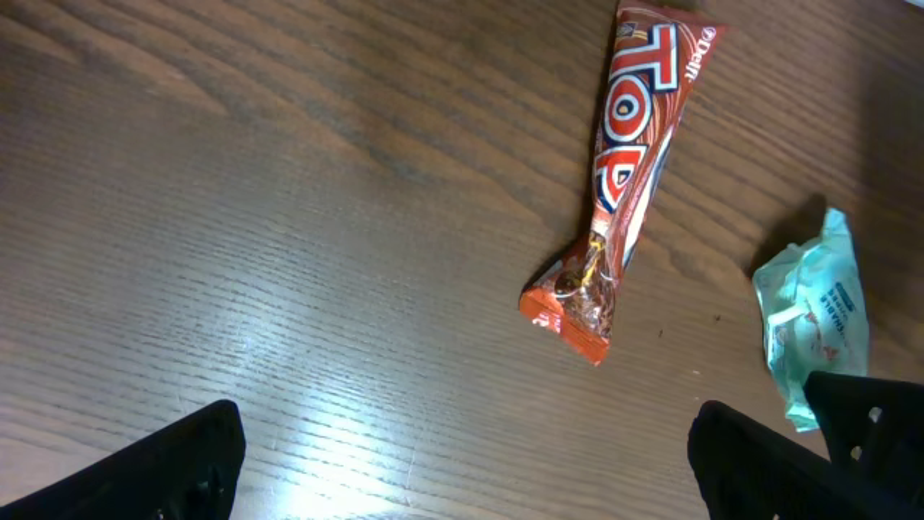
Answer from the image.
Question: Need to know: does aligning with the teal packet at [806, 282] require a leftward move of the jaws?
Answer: no

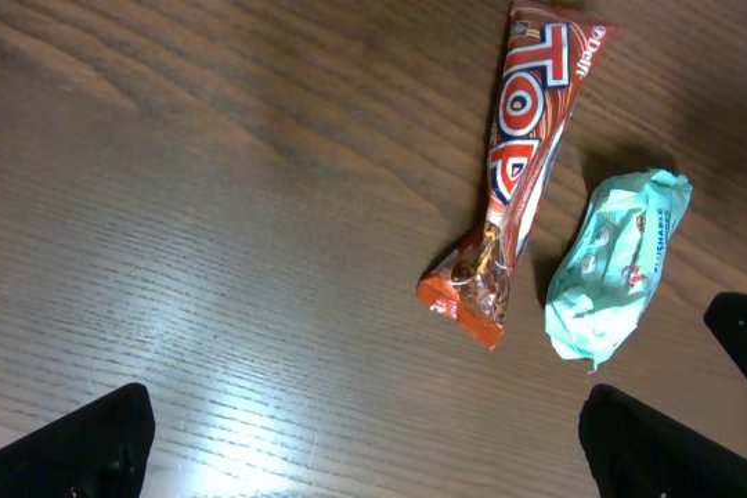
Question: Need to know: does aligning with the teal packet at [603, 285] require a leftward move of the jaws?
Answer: no

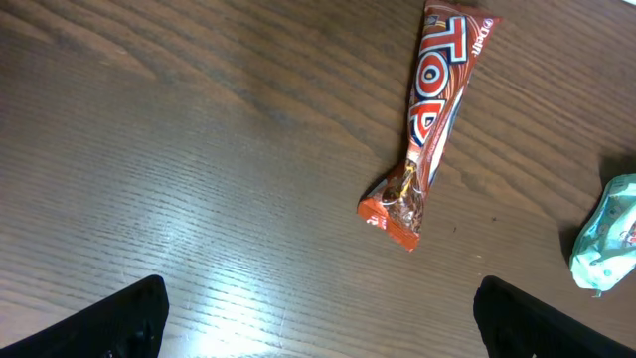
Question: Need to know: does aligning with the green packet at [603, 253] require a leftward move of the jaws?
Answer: no

